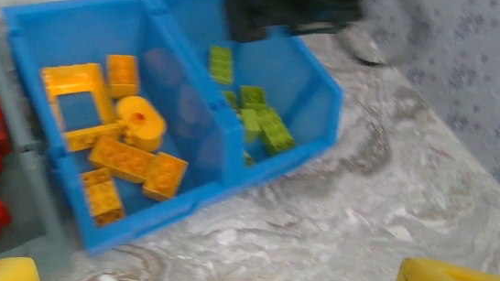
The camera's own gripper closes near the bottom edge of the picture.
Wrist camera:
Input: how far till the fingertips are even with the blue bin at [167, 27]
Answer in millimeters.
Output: 328 mm.
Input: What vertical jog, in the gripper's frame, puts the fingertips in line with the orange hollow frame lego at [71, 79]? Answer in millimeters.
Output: Down 43 mm.
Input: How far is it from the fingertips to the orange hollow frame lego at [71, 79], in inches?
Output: 15.3 in.
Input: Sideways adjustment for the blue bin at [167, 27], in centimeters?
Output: Left 5.2 cm.
